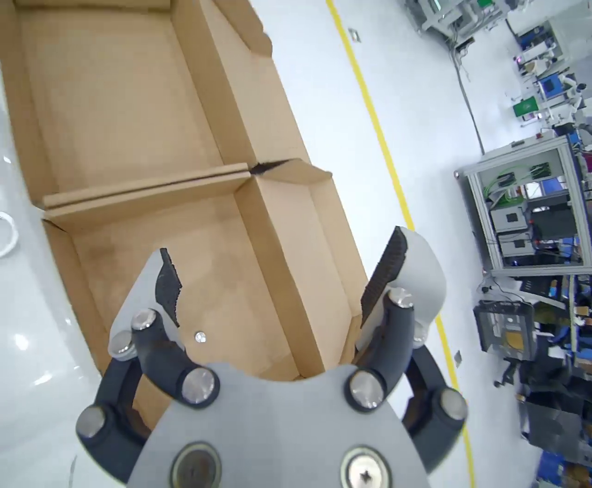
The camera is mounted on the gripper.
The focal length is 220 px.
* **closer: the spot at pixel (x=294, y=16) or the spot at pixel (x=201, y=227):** the spot at pixel (x=201, y=227)
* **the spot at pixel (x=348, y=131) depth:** 5.1 ft
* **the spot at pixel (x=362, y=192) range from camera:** 5.0 ft
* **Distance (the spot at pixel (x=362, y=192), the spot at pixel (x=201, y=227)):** 4.6 ft
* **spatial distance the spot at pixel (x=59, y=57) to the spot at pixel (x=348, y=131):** 5.2 ft
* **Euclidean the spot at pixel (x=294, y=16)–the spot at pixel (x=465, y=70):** 11.1 ft
